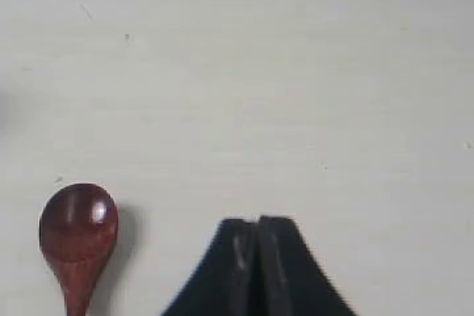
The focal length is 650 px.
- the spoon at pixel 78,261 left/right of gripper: left
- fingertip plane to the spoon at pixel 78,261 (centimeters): 17
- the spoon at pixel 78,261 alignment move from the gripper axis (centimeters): left by 9 / down by 12
